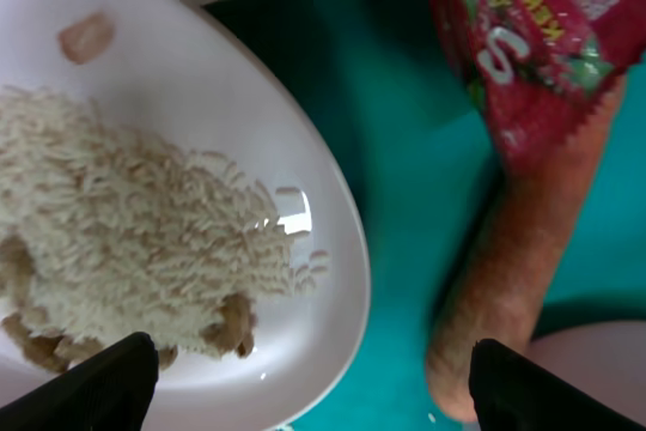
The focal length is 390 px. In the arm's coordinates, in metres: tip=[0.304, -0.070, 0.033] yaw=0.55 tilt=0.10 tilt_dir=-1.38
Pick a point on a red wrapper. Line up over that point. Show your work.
Red wrapper: at (541, 53)
Going straight down, the gripper lands at: (316, 271)
Error right in the image ≈ 0.043 m
Error up in the image ≈ 0.068 m
Image right, in the arm's axes = (cos(yaw), sin(yaw)) = (cos(0.55), sin(0.55)) = (0.853, 0.523)
Image up, in the arm's axes = (-sin(yaw), cos(yaw)) = (-0.523, 0.853)
Move = error right × image right + error up × image up = 0.043 × (0.853, 0.523) + 0.068 × (-0.523, 0.853) = (0.001, 0.080) m
Target = tip + move = (0.304, -0.070) + (0.001, 0.080) = (0.305, 0.010) m
Length of the move = √(0.001² + 0.080²) = 0.080 m
Already lined up (within 0.02 m)? 0.080 ≥ 0.02, so no
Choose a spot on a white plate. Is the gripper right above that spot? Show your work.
White plate: at (178, 83)
Going straight down, the gripper lands at: (316, 271)
Error right in the image ≈ -0.035 m
Error up in the image ≈ 0.056 m
Image right, in the arm's axes = (cos(yaw), sin(yaw)) = (cos(0.55), sin(0.55)) = (0.853, 0.523)
Image up, in the arm's axes = (-sin(yaw), cos(yaw)) = (-0.523, 0.853)
Move = error right × image right + error up × image up = -0.035 × (0.853, 0.523) + 0.056 × (-0.523, 0.853) = (-0.059, 0.029) m
Target = tip + move = (0.304, -0.070) + (-0.059, 0.029) = (0.245, -0.041) m
Length of the move = √((-0.059)² + 0.029²) = 0.066 m
Lined up (within 0.02 m)? 0.066 ≥ 0.02, so no
